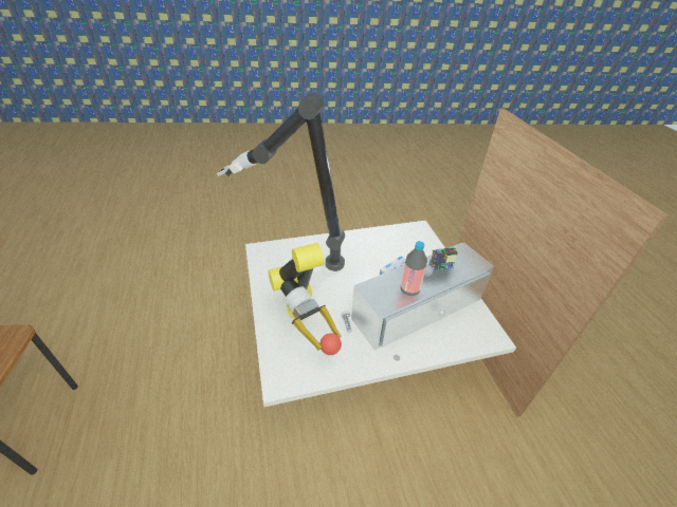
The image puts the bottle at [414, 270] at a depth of 1.22 m.
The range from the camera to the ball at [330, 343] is 1.12 m.
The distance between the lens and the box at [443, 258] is 1.36 m.
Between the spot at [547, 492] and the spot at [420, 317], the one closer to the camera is the spot at [420, 317].
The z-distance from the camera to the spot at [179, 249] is 2.66 m.
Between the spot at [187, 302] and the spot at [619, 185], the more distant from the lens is the spot at [187, 302].
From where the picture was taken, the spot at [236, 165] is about 1.41 m away.
